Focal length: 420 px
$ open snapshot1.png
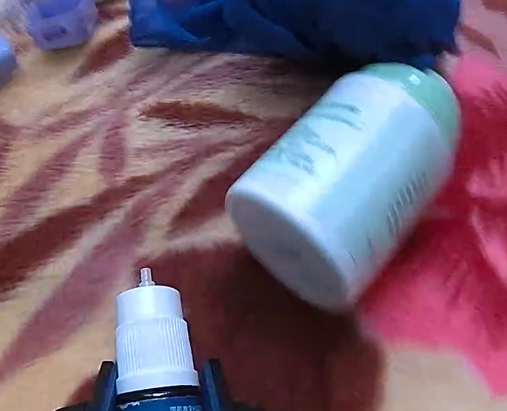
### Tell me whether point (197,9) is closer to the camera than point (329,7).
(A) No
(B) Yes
A

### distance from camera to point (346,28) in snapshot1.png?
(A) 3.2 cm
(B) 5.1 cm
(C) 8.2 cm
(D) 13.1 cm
D

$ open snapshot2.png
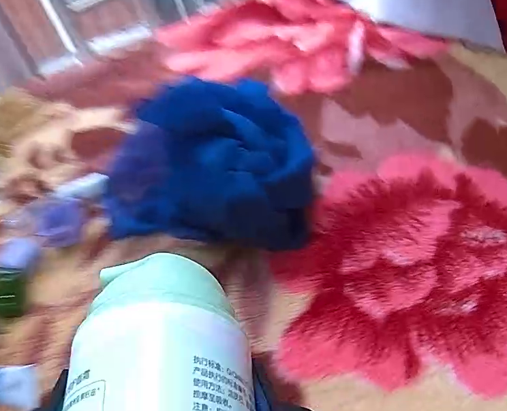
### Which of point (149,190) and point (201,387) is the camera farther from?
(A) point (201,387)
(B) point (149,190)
B

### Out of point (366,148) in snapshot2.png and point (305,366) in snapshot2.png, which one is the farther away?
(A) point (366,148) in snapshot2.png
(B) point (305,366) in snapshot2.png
A

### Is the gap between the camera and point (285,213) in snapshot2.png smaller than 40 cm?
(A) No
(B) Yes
B

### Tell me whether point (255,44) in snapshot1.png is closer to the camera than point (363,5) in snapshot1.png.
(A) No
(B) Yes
A

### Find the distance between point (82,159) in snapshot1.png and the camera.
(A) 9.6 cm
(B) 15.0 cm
B

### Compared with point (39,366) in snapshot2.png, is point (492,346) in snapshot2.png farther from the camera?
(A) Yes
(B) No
B

